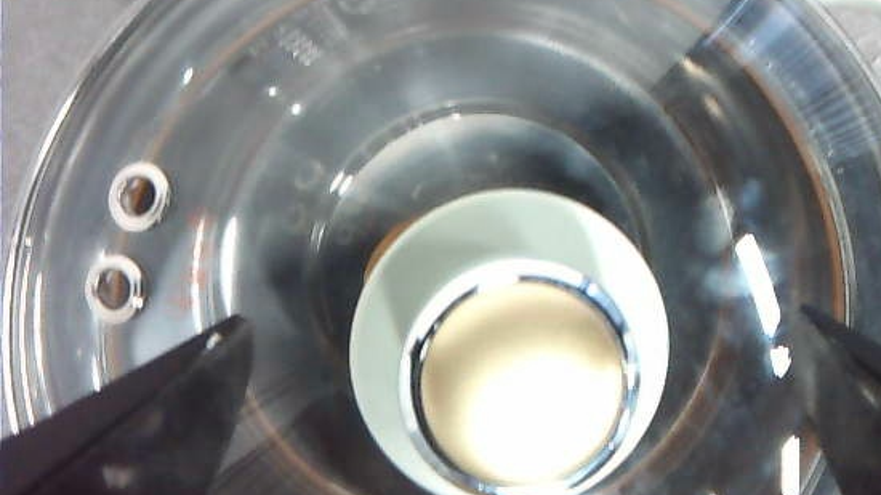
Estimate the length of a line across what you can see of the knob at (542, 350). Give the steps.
Physical size ≈ 7.0 cm
Endpoints: (349, 350), (667, 350)
Size in the image = 667 − 349 = 318 px
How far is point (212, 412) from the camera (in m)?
0.093
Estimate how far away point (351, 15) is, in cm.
20.8
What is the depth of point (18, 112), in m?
0.315
